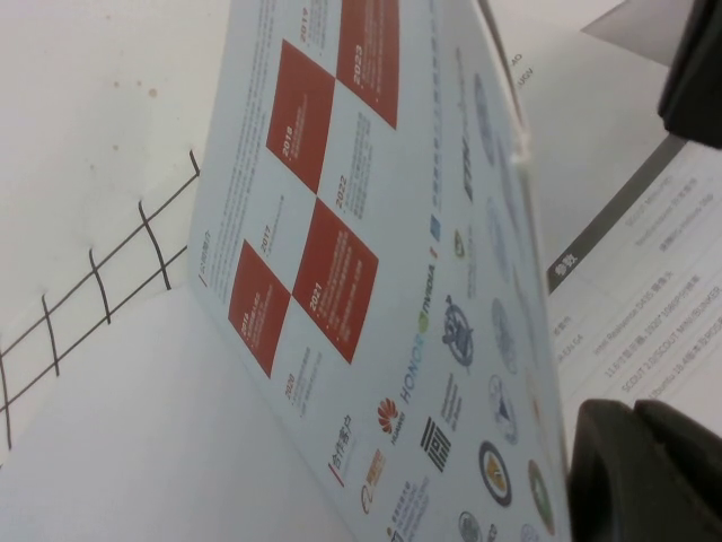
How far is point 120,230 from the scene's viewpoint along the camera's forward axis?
0.462m

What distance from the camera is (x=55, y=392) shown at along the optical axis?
37.6cm

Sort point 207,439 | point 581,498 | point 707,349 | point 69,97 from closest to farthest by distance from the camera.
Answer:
point 581,498, point 707,349, point 207,439, point 69,97

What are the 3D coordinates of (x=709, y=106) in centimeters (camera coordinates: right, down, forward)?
(11.0, -5.4, 21.4)

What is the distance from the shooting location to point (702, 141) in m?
0.226

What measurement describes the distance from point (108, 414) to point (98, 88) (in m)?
0.187

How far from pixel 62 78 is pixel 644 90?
0.301 meters

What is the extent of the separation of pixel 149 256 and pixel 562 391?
0.286 meters

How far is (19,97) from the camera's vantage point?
0.378m

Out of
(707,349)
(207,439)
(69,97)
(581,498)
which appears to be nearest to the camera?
(581,498)

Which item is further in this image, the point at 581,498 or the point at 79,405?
the point at 79,405

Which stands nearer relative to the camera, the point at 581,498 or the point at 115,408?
the point at 581,498

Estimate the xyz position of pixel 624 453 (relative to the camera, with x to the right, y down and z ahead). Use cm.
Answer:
(3.5, 2.3, 9.1)

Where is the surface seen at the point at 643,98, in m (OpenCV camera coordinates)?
(0.118, -0.074, 0.282)

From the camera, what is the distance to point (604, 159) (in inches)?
10.93

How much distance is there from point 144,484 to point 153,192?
0.214 meters

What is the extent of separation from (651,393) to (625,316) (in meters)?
0.029

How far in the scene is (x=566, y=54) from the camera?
0.313 metres

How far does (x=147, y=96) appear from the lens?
413mm

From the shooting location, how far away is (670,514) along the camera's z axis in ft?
0.251

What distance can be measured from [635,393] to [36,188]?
14.24 inches

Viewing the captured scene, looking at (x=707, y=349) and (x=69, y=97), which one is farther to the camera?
(x=69, y=97)

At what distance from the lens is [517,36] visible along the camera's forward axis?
333 millimetres
